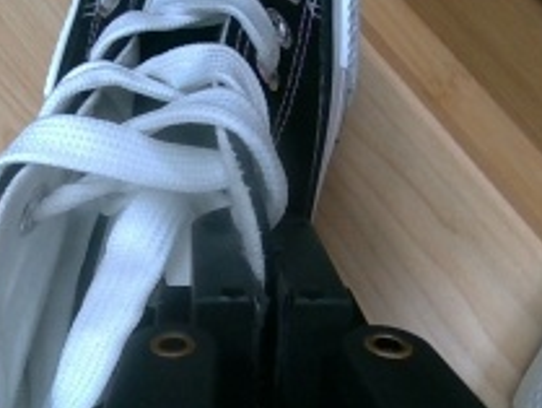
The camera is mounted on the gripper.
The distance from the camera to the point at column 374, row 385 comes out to 6.7 centimeters.
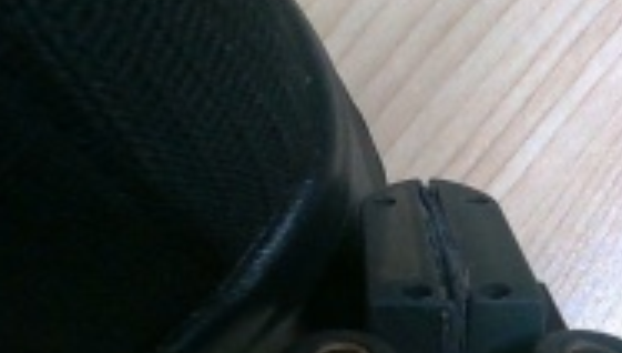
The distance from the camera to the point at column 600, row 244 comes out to 13.0 centimeters.
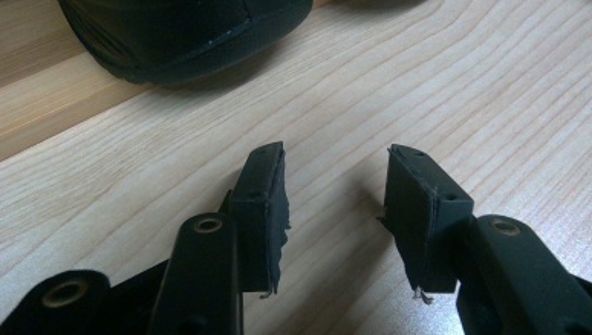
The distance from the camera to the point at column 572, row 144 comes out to 12.2 centimeters.
